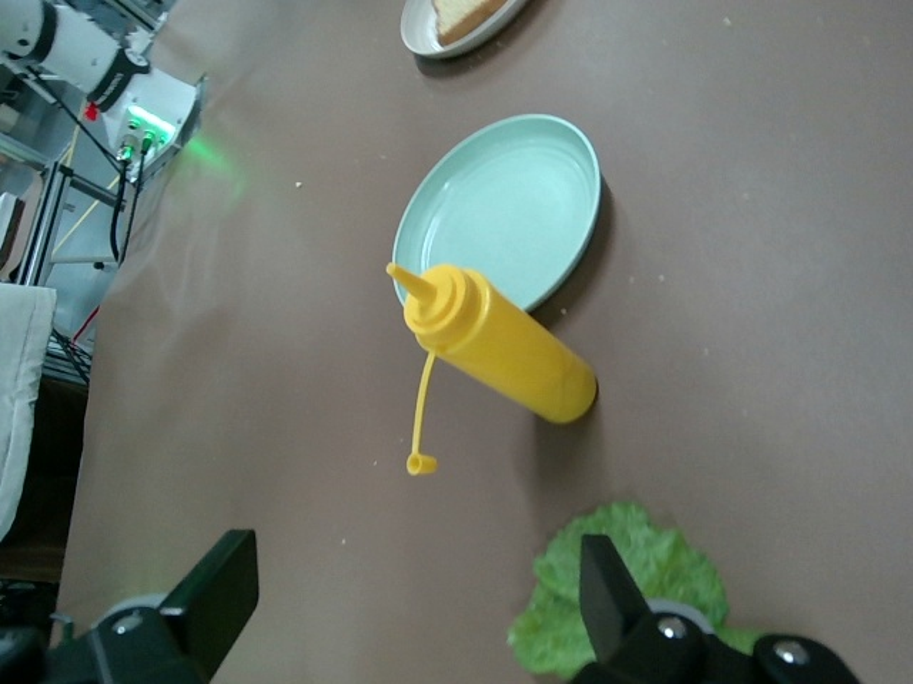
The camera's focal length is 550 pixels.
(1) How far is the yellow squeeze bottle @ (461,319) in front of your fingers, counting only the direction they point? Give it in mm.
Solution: That'd be 105mm.
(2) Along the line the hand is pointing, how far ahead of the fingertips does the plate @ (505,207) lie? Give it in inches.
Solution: 12.7in forward.
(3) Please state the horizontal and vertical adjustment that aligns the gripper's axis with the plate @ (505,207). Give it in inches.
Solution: It's 2.1in to the right and 5.5in up.
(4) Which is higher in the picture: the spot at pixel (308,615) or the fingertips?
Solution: In the picture, the fingertips appear higher than the spot at pixel (308,615).
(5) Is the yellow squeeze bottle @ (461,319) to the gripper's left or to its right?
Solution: For the yellow squeeze bottle @ (461,319), it's right.
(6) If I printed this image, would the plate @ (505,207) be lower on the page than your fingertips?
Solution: No.
